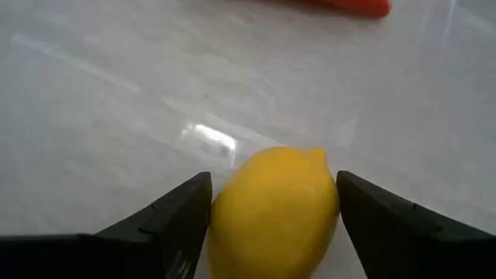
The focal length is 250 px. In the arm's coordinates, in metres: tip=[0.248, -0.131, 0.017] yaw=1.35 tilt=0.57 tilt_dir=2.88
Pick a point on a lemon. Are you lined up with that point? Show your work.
Lemon: pixel (276, 209)
Going straight down, the gripper lands at: (274, 184)
Offset right in the image ≈ -0.001 m
Offset up in the image ≈ -0.009 m
Image right, in the arm's axes = (cos(yaw), sin(yaw)) = (cos(1.35), sin(1.35)) = (0.219, 0.976)
Image up, in the arm's axes = (-sin(yaw), cos(yaw)) = (-0.976, 0.219)
Move = offset right · image right + offset up · image up = -0.001 · (0.219, 0.976) + (-0.009) · (-0.976, 0.219) = (0.009, -0.003) m
New position = tip + move = (0.248, -0.131) + (0.009, -0.003) = (0.257, -0.134) m
Length of the move = √(0.009² + (-0.003)²) = 0.009 m
Lined up (within 0.02 m)? 0.009 < 0.02, so yes
